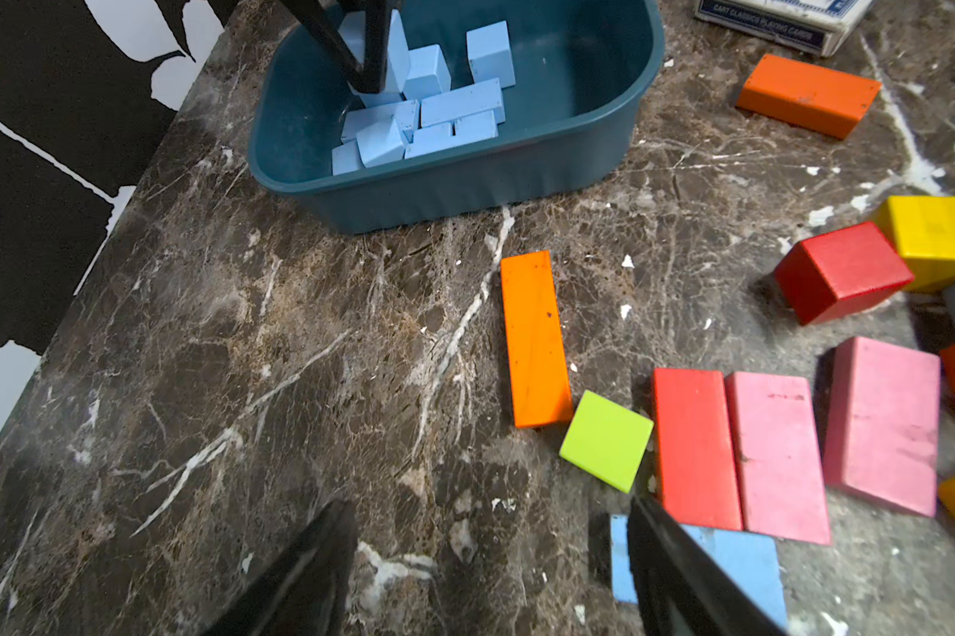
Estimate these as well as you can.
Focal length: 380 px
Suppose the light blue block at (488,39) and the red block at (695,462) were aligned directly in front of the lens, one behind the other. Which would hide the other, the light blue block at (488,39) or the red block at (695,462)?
The red block.
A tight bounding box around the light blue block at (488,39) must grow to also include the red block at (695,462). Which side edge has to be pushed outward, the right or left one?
Right.
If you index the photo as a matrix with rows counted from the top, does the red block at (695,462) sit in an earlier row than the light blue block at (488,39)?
No.
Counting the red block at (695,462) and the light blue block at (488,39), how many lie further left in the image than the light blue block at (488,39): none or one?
None.
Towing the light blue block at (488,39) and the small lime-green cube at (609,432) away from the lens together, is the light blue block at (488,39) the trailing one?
No.
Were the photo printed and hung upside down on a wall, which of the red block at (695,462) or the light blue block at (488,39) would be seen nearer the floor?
The light blue block.
